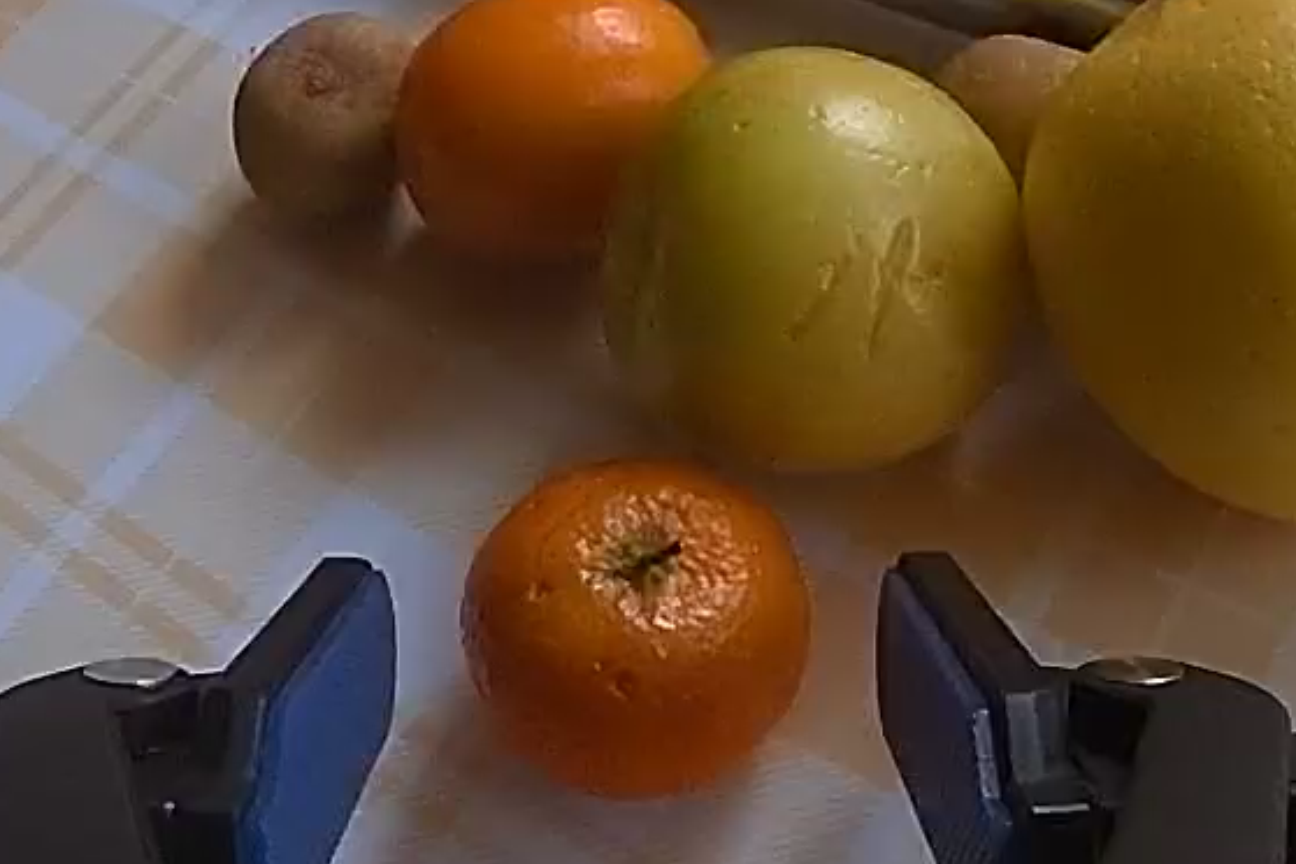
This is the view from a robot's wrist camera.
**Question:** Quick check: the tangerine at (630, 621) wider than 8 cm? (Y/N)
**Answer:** N.

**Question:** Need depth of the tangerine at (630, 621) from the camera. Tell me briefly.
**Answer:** The estimated depth of the tangerine at (630, 621) from the camera is 0.161 m.

